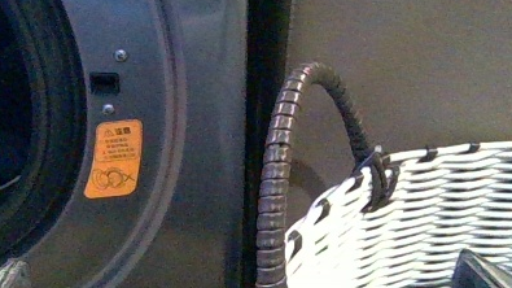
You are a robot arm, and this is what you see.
Input: As the image shows it, is the dark handle left or right of the orange-yellow sticker? Return JSON.
Output: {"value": "right"}
Input: Horizontally in the image, which side of the gripper is the white-and-dark woven basket seen at 446,248 on? Return JSON.
Output: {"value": "right"}
Input: would the orange-yellow sticker travel farther from the camera or closer to it on its way to the dark handle? Return JSON.
Output: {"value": "closer"}
Input: If the gripper travels 120 millimetres the way it's pointing, do its fingertips pass the point level with the white-and-dark woven basket seen at 446,248? Return JSON.
Output: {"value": false}
Input: For reaching the white-and-dark woven basket seen at 446,248, does the dark handle go up or down in the picture? Return JSON.
Output: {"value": "down"}
Input: In the picture, does the path from the orange-yellow sticker to the white-and-dark woven basket seen at 446,248 go down or up? Return JSON.
Output: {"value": "down"}
